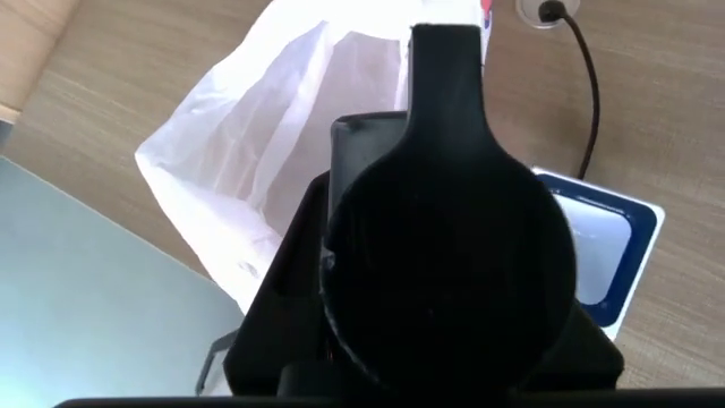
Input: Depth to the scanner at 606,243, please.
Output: about 242 mm
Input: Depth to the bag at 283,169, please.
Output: about 374 mm
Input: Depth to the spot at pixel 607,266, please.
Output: about 240 mm
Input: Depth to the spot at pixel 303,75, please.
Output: about 356 mm
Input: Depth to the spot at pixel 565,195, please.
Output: about 259 mm
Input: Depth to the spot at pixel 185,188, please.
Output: about 328 mm
